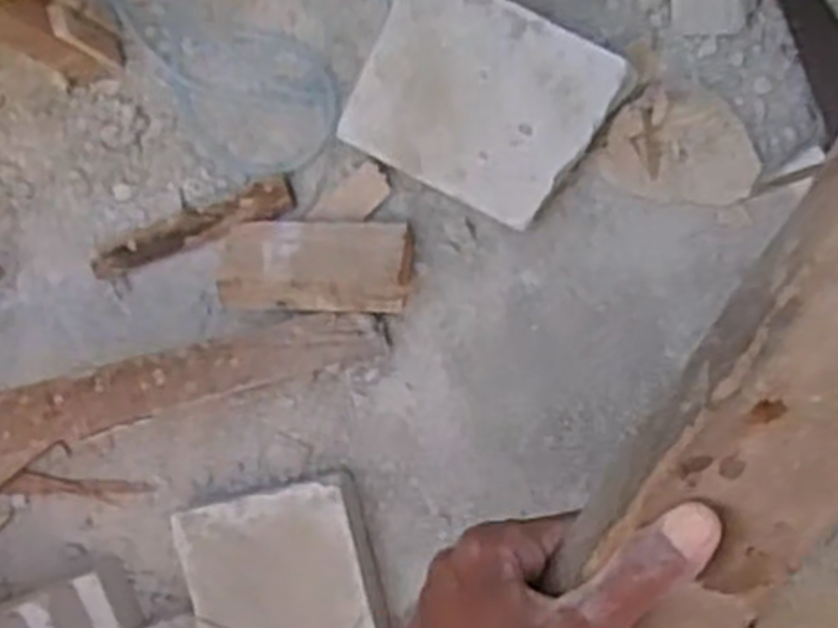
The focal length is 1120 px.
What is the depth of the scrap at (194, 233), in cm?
126.2
